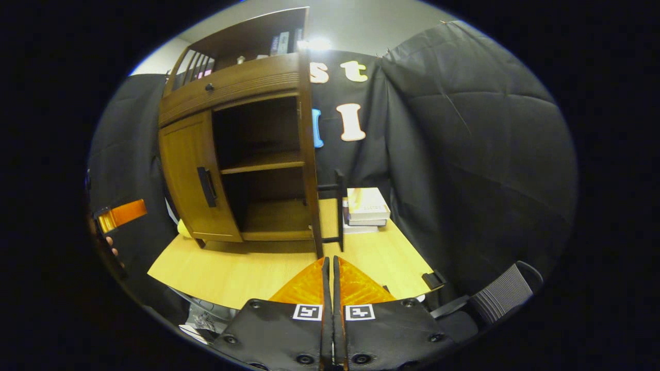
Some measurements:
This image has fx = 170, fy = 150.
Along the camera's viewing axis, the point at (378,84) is 95.6 centimetres out.
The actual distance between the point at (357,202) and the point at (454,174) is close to 53.6 centimetres.
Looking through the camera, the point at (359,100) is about 98.9 centimetres away.
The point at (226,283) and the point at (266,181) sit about 58.2 centimetres from each other.
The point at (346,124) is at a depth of 102.9 centimetres.
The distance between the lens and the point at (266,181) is 80.2 centimetres.
